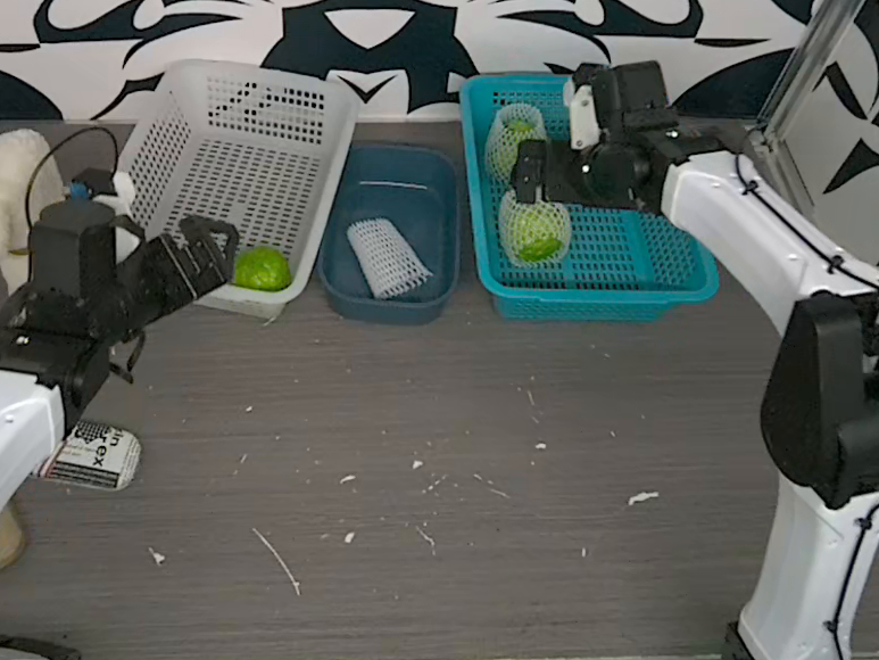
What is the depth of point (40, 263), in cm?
63.5
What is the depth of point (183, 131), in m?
1.171
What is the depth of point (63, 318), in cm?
64.6
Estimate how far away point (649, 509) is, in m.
0.891
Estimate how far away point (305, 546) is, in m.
0.868
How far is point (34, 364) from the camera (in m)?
0.595
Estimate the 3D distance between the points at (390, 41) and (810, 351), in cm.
74.6
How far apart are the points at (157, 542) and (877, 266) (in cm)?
90.3
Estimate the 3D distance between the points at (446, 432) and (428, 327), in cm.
13.4
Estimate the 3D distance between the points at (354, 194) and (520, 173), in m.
0.305
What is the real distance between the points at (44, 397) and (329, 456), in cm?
42.5
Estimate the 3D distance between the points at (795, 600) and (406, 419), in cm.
42.4
